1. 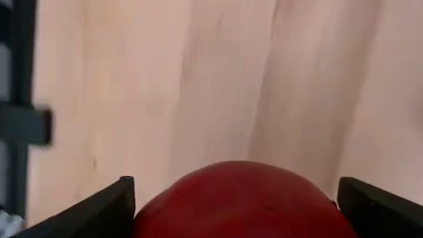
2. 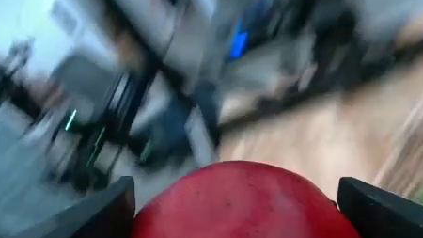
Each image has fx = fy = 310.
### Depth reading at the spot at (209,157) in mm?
747

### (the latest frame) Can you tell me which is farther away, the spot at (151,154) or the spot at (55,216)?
spot at (151,154)

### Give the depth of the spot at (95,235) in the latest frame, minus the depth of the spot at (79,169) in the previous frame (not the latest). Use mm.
-122

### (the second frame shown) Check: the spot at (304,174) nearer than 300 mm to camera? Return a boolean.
False

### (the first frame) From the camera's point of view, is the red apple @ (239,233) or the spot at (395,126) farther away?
spot at (395,126)

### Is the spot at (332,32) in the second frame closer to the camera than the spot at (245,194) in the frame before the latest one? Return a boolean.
False

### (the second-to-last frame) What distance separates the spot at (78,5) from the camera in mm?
190

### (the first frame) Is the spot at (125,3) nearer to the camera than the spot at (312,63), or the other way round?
spot at (312,63)

